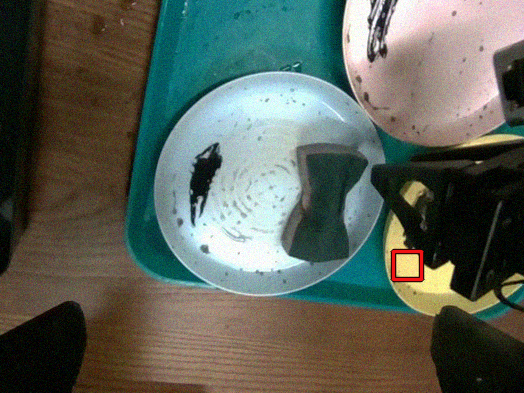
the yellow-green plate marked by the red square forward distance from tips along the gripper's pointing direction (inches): 8.8
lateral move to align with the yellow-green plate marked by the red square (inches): 5.7 right
